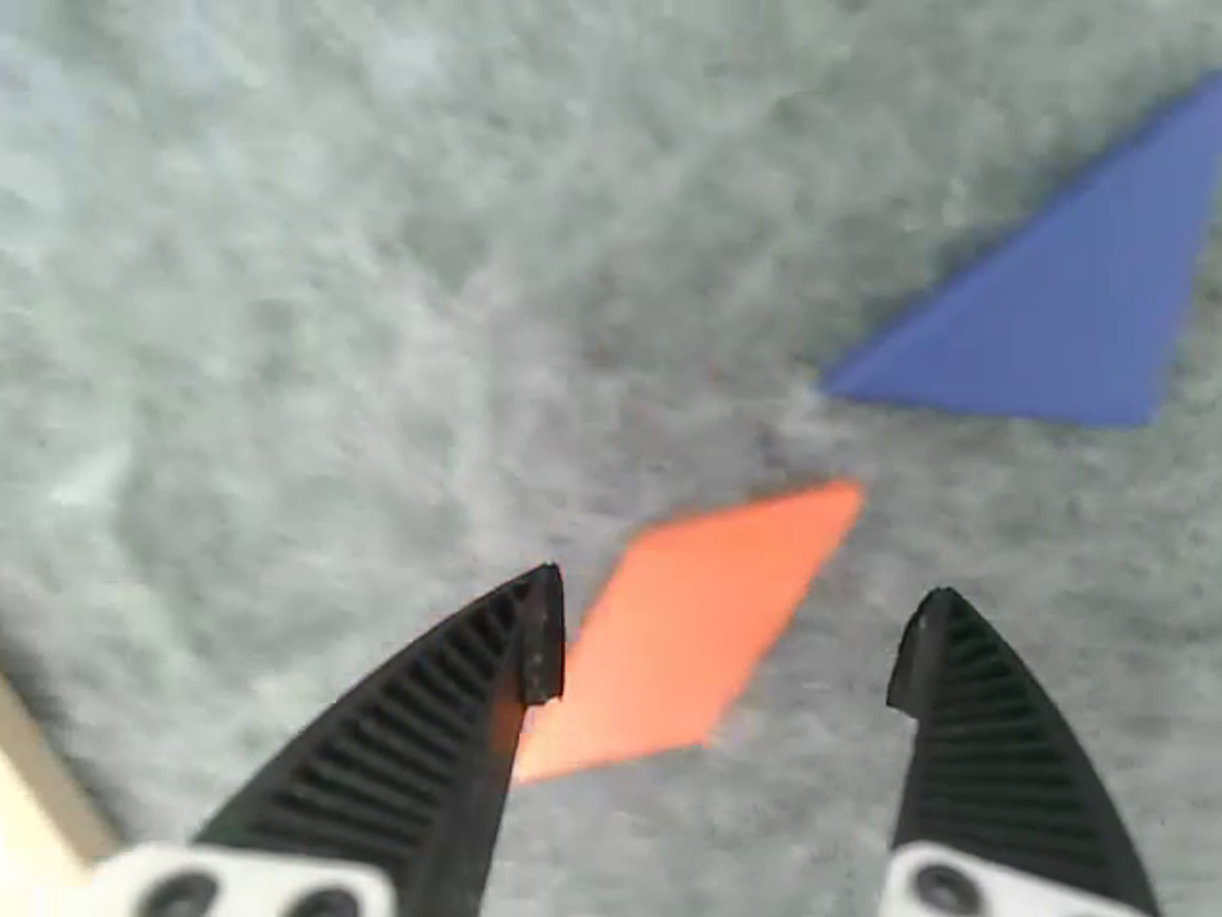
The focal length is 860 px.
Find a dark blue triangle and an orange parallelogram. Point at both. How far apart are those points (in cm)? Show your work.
Dark blue triangle: at (1051, 316), depth ≈ 12.5 cm
Orange parallelogram: at (697, 621), depth ≈ 14.3 cm
Offset across the image ≈ 6.9 cm
Depth offset = 14.3 − 12.5 = 1.8 cm
Straight-line distance = √(offset across the image² + depth offset²) = √(6.9² + 1.8²) = 7.1 cm
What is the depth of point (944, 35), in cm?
12.4
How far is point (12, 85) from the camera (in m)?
0.13
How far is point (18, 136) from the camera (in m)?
0.13
